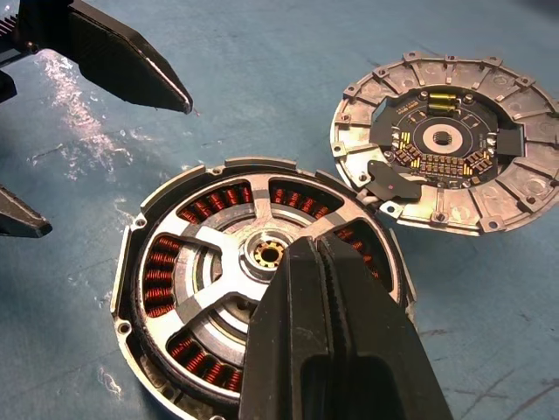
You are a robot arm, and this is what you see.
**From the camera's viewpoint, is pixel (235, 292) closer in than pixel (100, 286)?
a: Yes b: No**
a

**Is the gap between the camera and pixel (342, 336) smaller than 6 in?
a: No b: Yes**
b

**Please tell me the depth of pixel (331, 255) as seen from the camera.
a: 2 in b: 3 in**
b

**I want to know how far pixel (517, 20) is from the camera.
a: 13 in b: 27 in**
a

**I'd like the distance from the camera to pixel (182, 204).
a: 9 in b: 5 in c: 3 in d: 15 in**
b

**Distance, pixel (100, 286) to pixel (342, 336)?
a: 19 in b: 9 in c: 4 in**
c

